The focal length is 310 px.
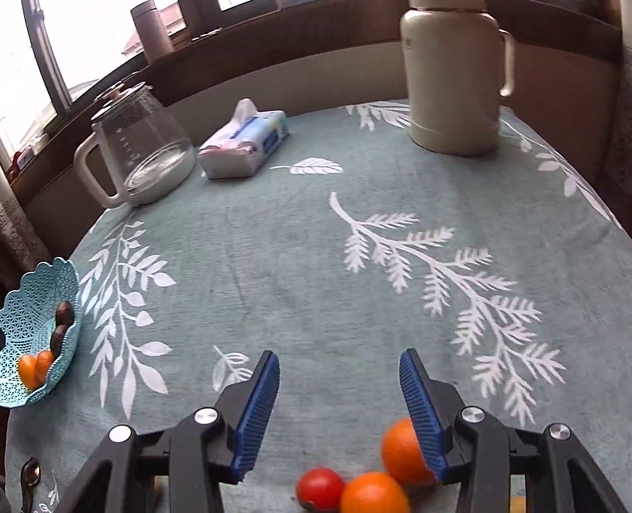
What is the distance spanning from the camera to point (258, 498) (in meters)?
0.14

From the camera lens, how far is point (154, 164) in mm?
446

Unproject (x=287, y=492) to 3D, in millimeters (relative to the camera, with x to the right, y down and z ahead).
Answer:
(-20, 138, 140)

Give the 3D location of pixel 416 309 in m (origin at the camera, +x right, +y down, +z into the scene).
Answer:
(0.071, 0.037, 0.205)

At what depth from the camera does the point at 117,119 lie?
1.216 ft

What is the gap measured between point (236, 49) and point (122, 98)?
10.40 inches

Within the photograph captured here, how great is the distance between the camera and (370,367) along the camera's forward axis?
0.19m

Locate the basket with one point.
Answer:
[20,328]

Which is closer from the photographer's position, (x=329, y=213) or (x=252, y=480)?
(x=252, y=480)

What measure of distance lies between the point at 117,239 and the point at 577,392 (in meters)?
0.56

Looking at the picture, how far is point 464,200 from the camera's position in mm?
268

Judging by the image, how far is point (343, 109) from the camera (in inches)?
18.95

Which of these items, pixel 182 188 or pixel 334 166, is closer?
pixel 334 166

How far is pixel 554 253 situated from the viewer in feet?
0.66

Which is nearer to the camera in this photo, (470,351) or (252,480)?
(252,480)

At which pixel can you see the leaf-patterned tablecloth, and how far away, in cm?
(342, 248), 26.5 cm

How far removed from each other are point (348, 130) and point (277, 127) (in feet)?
0.35

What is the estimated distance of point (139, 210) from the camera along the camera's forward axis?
1.506ft

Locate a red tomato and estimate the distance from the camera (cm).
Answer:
(320, 488), 12.4 cm

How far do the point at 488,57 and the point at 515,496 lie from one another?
392mm
